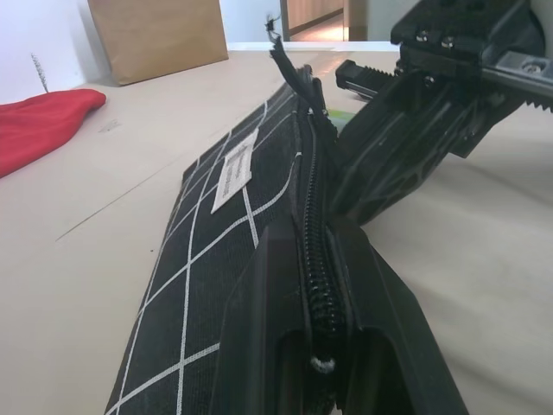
range the grid pouch at (226,225) to the surface at (54,283)	162 millimetres.
estimated depth of the grid pouch at (226,225)	140 millimetres.
depth order the surface at (430,288) vs the surface at (540,223) - farther	The surface at (540,223).
true distance the surface at (451,55) to the surface at (430,288)	110 millimetres.
distance between the surface at (515,35) and the surface at (314,217)	103 millimetres.
the surface at (451,55) depth	122 millimetres.
the surface at (515,35) vs the surface at (314,217) depth delta	38 millimetres.
